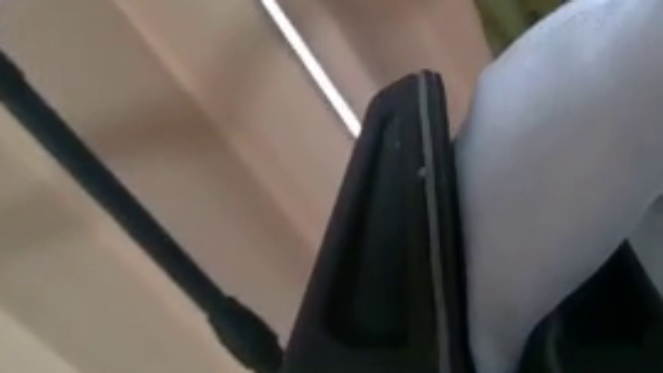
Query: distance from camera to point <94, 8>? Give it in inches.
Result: 29.5
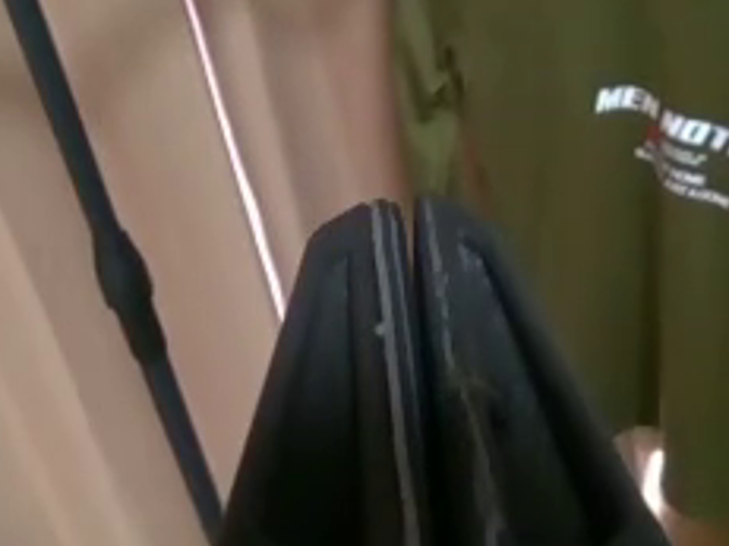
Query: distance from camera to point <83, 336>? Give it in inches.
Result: 39.7
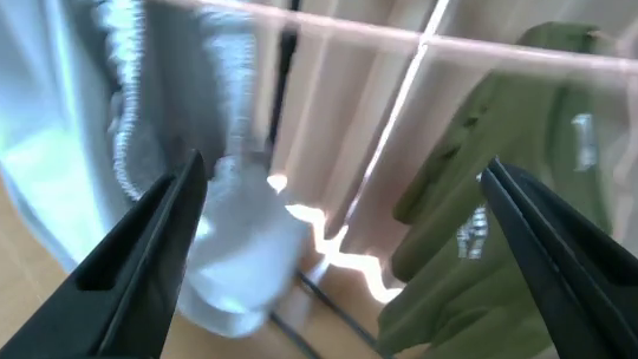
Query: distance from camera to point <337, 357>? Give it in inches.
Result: 42.2
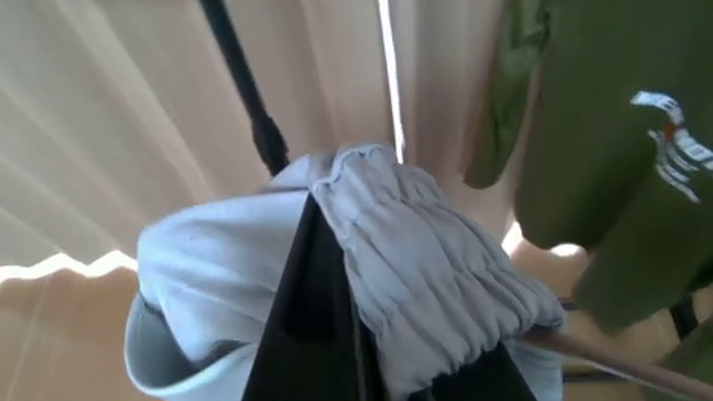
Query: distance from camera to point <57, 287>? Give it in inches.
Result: 60.6
